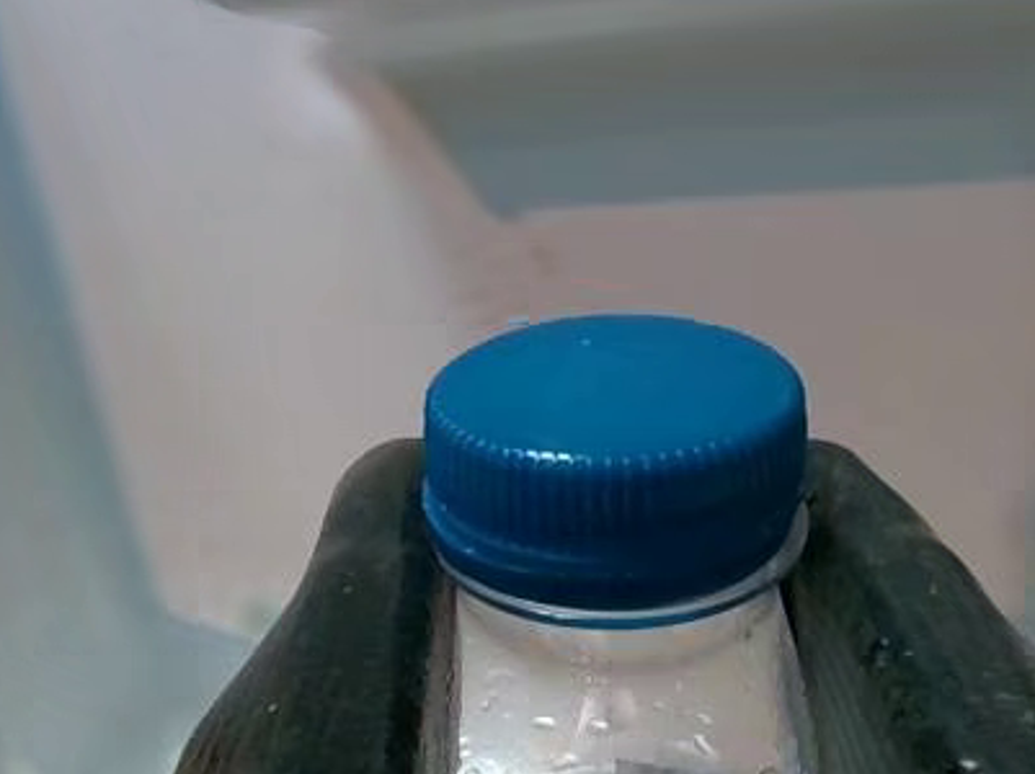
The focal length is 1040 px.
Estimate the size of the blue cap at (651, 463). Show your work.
Actual span ≈ 2.7 cm
Endpoints: (427, 463), (803, 463)
Apparent span = 803 − 427 = 376 px
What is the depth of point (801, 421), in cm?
7.5
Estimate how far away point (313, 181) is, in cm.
24.5
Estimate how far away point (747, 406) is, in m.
0.074
